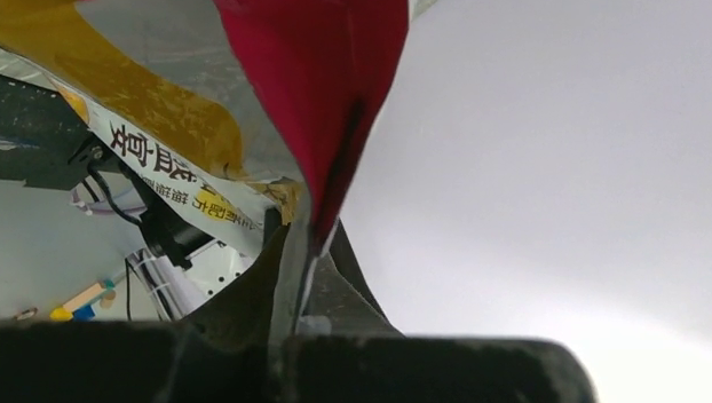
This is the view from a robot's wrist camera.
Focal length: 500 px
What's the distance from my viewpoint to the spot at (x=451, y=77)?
31.1 inches.

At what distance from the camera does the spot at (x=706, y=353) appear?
28.3 inches.

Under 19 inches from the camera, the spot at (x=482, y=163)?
Nope.

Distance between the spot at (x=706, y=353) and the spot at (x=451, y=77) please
20.8 inches.

